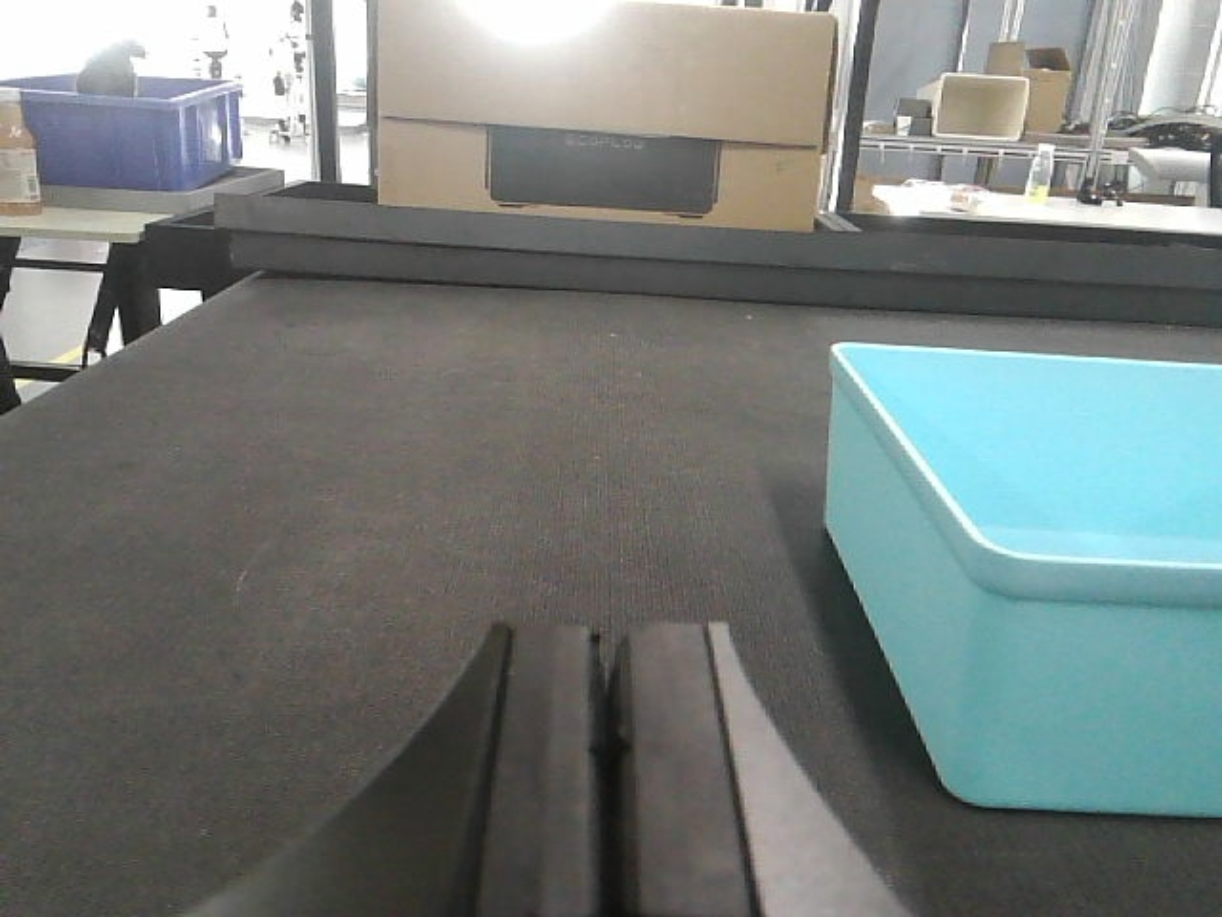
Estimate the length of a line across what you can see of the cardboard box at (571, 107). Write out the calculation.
Physical size ~ 45.6 cm
Edge pixels: (378, 95), (828, 123)
Apparent size = sqrt((828 - 378)**2 + (123 - 95)**2) = 451 px
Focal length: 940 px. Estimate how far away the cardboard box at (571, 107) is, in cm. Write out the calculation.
Depth = focal length * physical size / apparent size = 940 * 45.6 / 451 = 95.0 cm
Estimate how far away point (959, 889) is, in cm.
28.9
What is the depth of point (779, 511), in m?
0.517
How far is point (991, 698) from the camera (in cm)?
30.8
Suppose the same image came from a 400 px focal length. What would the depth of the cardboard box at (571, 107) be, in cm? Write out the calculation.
Depth = focal length * physical size / apparent size = 400 * 45.6 / 451 = 40.4 cm
